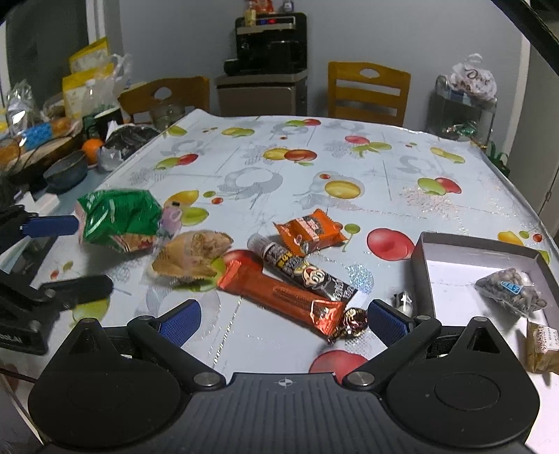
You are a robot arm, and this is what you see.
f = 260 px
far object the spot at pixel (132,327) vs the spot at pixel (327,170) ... the spot at pixel (327,170)
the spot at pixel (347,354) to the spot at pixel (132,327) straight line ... 6.7 in
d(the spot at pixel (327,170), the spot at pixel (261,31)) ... 46.3 in
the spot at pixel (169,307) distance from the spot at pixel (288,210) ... 7.6 in
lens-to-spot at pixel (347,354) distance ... 7.6 in
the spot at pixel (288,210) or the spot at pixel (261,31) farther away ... the spot at pixel (261,31)
